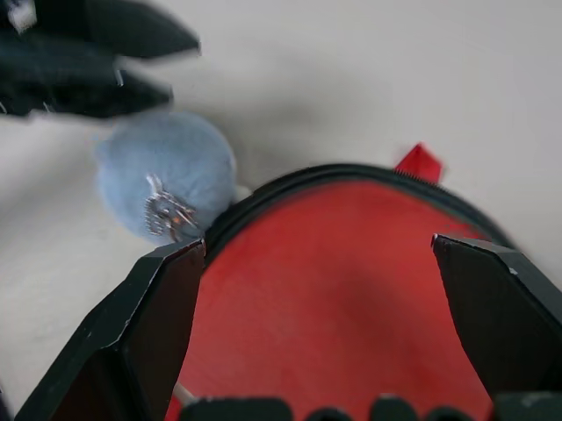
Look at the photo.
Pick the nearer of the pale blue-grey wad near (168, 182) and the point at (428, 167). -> The pale blue-grey wad near (168, 182) is closer.
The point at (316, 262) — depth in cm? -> Roughly 17.7 centimeters.
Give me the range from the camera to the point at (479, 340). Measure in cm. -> It's 7.8 centimeters away.
